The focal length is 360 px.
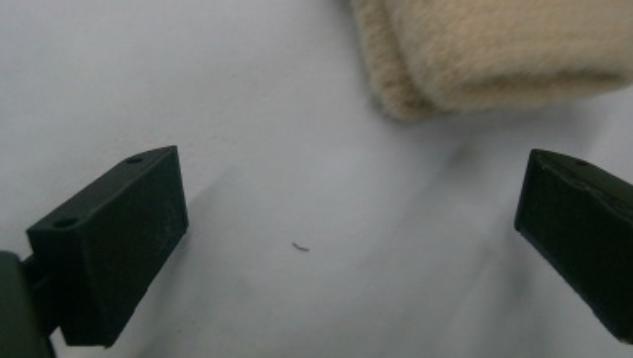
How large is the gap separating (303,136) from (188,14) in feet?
0.219

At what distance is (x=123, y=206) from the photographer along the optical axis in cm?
6.9

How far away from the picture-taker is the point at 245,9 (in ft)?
0.448

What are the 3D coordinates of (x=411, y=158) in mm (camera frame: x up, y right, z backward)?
(7, 30, -116)

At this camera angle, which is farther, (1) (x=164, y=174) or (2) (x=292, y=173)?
(2) (x=292, y=173)

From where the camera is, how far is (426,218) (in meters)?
0.108

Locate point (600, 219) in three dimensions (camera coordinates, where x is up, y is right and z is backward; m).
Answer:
(-0.008, 0.052, -0.065)

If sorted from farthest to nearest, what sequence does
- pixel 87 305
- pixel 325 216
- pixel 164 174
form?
pixel 325 216 > pixel 164 174 > pixel 87 305

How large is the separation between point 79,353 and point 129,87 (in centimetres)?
8.0

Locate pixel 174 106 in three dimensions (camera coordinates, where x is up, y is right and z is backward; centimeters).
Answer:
(2.4, -4.6, -11.9)

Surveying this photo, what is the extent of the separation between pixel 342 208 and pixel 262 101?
1.78 inches

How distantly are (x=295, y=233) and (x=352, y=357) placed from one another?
3.5 cm

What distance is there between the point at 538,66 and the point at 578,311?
6.9cm

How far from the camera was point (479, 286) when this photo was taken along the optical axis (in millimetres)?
101

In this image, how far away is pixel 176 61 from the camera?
0.125 m

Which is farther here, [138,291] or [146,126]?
[146,126]

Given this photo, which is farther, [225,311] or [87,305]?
[225,311]

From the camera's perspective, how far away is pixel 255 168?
0.112 m

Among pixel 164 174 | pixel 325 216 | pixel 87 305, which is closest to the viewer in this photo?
pixel 87 305

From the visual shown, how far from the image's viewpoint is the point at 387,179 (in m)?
0.112

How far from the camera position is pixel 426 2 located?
0.095 metres

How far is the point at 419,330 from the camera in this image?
3.76 inches

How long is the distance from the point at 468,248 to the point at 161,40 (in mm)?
123
